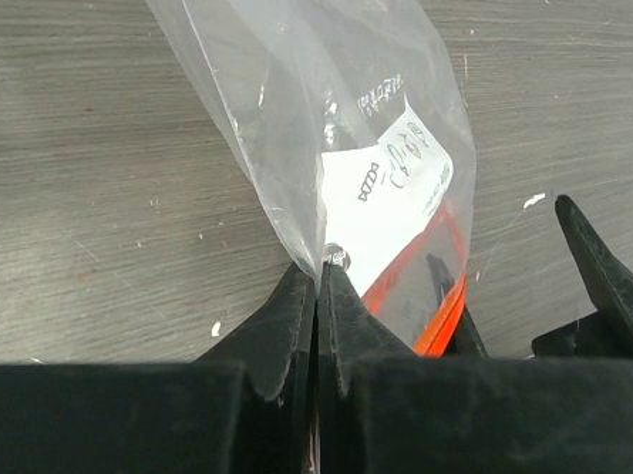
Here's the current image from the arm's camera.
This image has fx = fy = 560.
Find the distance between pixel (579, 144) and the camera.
51.6 centimetres
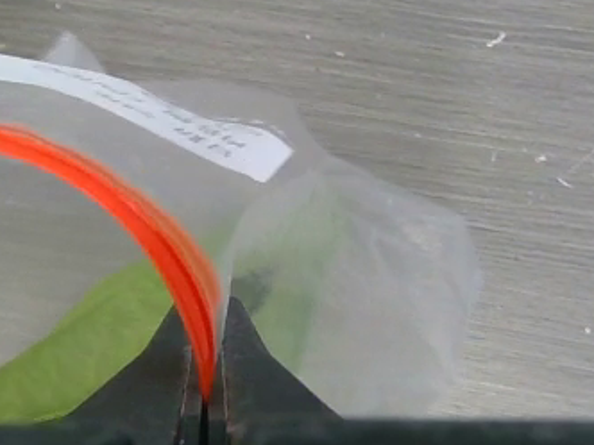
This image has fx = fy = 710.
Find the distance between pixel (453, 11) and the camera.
41.6 centimetres
